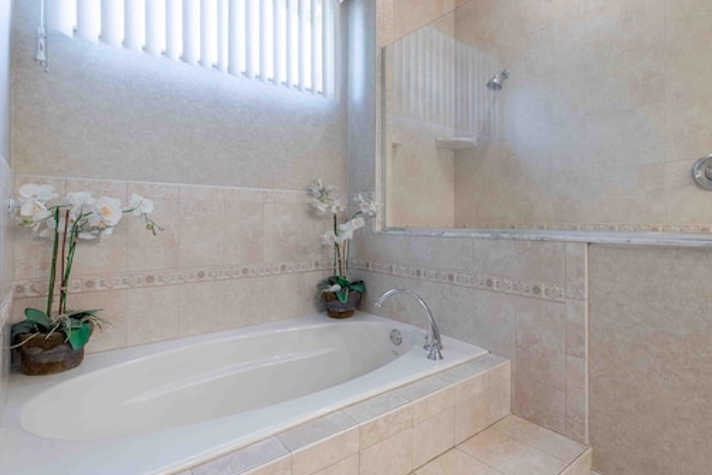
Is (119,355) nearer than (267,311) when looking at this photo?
Yes

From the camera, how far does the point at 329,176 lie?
2.16 metres

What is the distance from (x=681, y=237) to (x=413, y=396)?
2.97ft

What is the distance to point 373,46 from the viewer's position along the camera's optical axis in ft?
6.69

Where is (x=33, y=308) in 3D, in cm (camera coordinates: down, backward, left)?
(25, -147, 113)

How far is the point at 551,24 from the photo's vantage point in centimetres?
193

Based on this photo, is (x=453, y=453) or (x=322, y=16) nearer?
(x=453, y=453)

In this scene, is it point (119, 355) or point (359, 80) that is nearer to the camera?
point (119, 355)

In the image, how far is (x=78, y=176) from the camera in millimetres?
1529

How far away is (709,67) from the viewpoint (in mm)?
1271

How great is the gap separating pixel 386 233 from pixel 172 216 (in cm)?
100

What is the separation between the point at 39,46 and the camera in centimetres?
144

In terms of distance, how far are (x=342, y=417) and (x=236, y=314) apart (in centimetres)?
101

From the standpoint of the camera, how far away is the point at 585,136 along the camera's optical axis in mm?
1823

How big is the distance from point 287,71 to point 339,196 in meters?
0.72

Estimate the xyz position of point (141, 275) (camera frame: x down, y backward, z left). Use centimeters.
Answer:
(15, -167, 88)

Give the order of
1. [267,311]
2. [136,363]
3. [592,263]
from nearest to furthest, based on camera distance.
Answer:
1. [592,263]
2. [136,363]
3. [267,311]

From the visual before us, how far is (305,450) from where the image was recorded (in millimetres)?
920

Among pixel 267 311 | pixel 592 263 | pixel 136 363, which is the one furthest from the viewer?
pixel 267 311

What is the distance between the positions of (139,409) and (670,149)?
93.9 inches

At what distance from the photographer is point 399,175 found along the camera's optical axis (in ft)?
7.03

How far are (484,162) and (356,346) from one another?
1338 millimetres

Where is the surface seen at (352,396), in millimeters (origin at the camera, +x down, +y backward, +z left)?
(457, -1128, 4)
